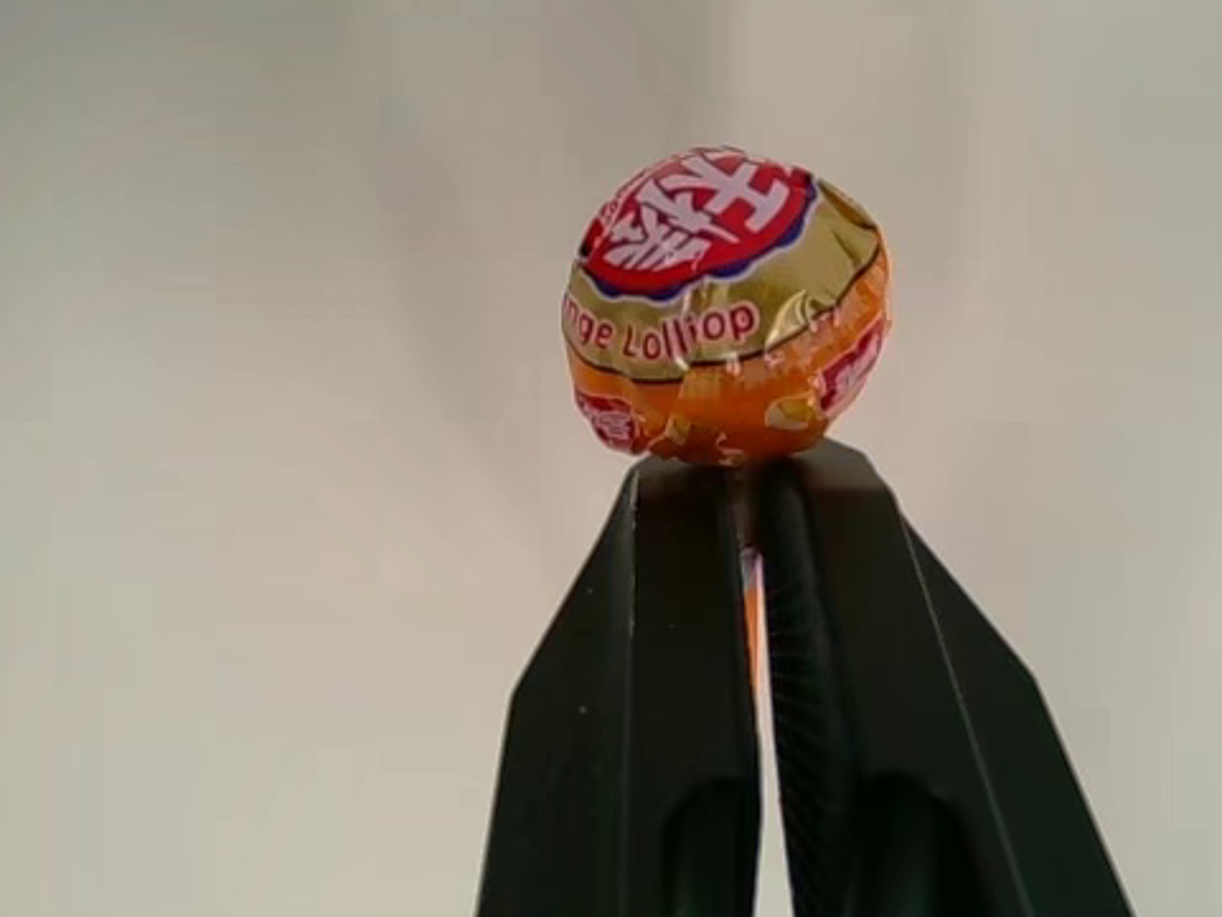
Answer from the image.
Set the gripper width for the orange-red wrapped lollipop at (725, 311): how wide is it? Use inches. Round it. 1 in
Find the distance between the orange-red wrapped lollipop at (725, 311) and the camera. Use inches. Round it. 3 in
